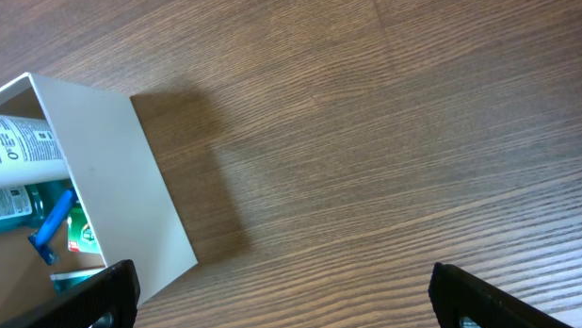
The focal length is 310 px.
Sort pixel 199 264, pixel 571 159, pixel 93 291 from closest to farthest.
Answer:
pixel 93 291, pixel 571 159, pixel 199 264

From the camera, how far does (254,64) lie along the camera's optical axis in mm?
290

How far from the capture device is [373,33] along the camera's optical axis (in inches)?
10.55

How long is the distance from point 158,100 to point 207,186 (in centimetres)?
10.1

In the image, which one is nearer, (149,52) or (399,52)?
(399,52)

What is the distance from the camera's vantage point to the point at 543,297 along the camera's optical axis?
251 mm

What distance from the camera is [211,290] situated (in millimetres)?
308

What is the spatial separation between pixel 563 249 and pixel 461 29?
0.20 meters

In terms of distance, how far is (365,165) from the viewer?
27.4 cm

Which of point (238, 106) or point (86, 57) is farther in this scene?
point (86, 57)

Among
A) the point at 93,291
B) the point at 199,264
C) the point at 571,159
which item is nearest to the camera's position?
the point at 93,291

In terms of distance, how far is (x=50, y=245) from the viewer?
0.34 metres

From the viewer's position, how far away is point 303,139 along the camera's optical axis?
28.4 cm

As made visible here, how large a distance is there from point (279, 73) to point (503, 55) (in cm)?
19.0

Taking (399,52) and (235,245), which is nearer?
(399,52)

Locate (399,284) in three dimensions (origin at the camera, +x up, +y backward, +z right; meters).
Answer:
(-0.108, -0.272, 0.098)

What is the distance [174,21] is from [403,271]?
1.062 ft

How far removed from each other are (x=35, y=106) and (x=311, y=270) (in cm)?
27.5

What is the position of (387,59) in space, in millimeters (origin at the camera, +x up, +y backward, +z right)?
(91, -267, 85)

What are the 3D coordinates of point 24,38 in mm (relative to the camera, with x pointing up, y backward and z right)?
(140, -338, -296)

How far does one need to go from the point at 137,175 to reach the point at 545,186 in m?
0.35

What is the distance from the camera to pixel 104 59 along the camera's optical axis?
0.32 meters

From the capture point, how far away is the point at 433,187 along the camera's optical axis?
26.4 cm
